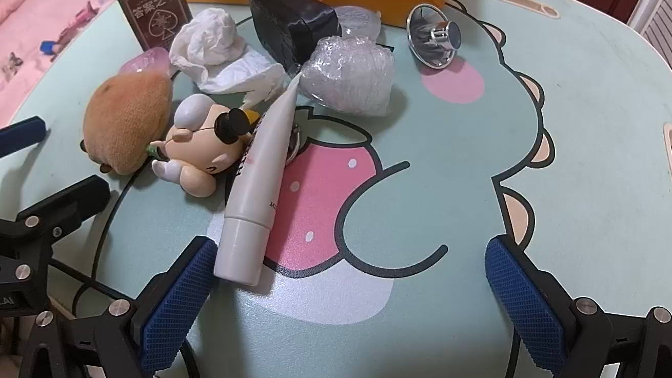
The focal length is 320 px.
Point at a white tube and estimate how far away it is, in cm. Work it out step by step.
Pixel: (254, 196)
Edges: (237, 172), (281, 181)
Size in pixels = sqrt((281 - 237)^2 + (181 - 172)^2) = 45 px
Real size ≈ 1.6 cm
Distance from the camera = focal length * real size / size in pixels = 320 * 1.6 / 45 = 11.4 cm
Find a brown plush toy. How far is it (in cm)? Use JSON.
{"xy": [128, 111], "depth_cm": 11.5}
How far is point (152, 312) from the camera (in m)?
0.06
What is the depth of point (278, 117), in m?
0.12
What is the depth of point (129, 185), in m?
0.13
